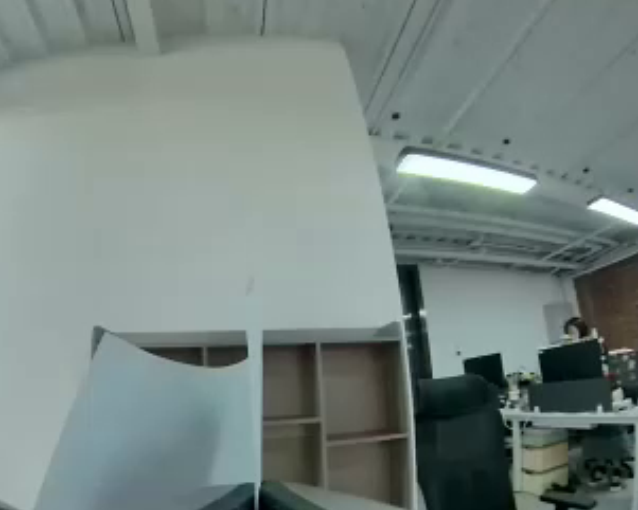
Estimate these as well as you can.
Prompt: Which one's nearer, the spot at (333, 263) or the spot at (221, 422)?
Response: spot at (221, 422)

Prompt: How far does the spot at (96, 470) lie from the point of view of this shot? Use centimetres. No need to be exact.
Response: 12

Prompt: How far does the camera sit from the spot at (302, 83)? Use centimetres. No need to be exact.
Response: 149

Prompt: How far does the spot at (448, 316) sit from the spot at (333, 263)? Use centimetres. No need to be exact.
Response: 356

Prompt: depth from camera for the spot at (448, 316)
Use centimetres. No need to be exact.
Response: 416

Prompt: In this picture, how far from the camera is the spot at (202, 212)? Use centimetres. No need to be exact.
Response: 108

